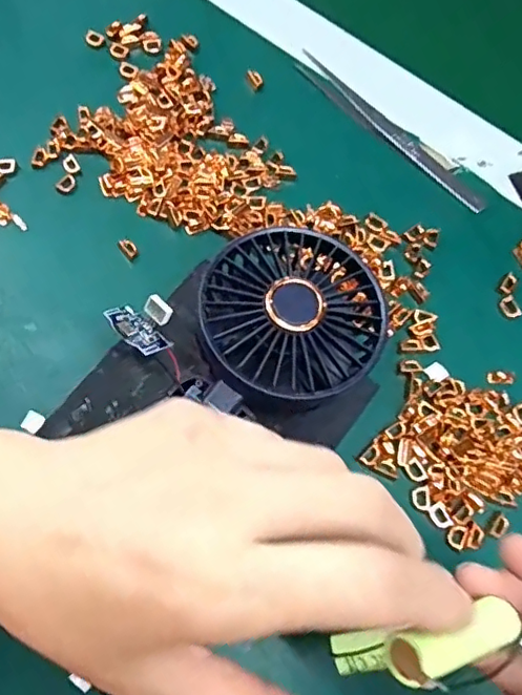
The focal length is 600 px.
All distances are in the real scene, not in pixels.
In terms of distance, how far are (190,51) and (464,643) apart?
1.182 ft

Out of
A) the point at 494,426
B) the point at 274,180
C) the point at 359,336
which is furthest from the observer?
the point at 274,180

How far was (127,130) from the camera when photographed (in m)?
0.355

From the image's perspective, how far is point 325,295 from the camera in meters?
0.284

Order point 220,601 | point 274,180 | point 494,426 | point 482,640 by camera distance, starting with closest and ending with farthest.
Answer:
point 220,601 → point 482,640 → point 494,426 → point 274,180

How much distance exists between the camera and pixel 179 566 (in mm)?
144

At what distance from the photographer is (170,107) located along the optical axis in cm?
36.8

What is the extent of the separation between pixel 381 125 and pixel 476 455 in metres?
0.207

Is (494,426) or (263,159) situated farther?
(263,159)

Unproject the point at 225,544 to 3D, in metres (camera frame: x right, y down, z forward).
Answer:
(-0.009, 0.048, 0.145)

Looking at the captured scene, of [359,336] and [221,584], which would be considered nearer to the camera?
[221,584]

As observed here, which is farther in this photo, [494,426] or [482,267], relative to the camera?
[482,267]

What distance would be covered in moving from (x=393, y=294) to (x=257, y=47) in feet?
0.621

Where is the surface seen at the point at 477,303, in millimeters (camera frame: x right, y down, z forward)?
(118, -24, 359)

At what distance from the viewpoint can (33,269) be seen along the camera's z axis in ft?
1.053

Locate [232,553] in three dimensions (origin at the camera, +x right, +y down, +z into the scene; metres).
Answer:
(-0.008, 0.050, 0.145)

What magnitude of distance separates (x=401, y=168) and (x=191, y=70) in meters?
0.146

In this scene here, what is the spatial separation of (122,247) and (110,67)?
13.3cm

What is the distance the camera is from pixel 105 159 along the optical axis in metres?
0.347

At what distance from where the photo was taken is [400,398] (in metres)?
0.329

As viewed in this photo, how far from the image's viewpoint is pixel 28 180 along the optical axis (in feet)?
1.116

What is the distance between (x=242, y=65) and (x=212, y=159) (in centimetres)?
7.9

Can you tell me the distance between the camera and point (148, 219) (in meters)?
0.339
